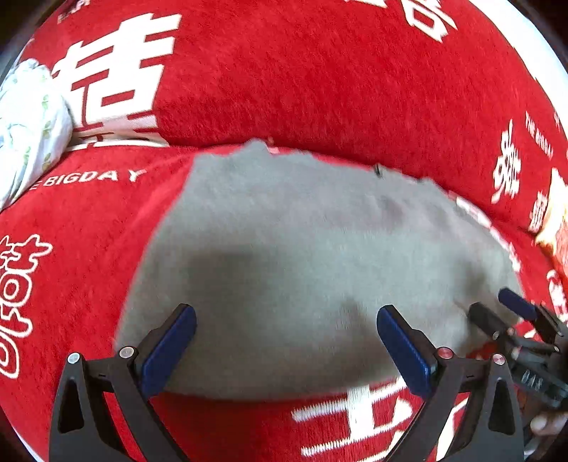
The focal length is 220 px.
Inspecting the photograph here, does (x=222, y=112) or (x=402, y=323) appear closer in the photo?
(x=402, y=323)

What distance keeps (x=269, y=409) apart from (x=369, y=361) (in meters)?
0.068

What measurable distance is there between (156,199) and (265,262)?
0.559ft

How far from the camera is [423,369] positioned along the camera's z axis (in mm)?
60

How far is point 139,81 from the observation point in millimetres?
221

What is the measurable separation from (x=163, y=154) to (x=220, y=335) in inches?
12.83

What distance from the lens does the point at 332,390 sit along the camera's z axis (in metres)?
0.105

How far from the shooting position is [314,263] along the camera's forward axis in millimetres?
151

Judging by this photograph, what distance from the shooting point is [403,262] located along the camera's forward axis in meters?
0.167

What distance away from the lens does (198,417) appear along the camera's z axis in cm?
8.4

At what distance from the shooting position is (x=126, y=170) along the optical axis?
24.6cm

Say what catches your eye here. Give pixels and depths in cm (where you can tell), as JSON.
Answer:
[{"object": "red sofa cover", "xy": [320, 78], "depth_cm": 23.6}, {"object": "folded grey knit garment", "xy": [302, 256], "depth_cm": 15.3}, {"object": "white floral-print cloth", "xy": [28, 117]}]

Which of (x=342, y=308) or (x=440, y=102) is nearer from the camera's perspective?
(x=342, y=308)

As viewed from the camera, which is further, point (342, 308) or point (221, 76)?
point (221, 76)

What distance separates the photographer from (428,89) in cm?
22.7

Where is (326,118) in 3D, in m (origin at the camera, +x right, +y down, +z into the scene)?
(0.059, -0.180, 0.279)

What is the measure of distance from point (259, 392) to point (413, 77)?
1.340 ft

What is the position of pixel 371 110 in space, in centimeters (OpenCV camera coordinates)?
(12.4, -19.3, 26.1)
